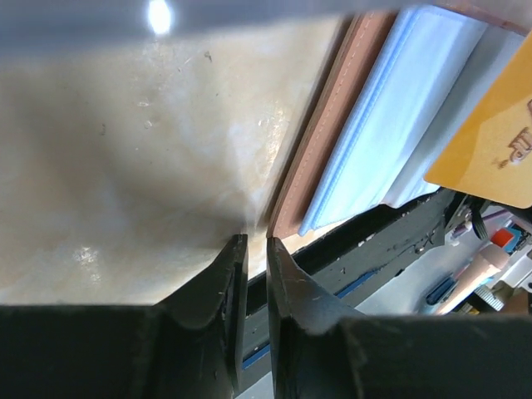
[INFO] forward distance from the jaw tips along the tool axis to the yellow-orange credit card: 3.1 centimeters
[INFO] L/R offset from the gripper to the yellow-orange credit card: 10.9 centimeters to the right
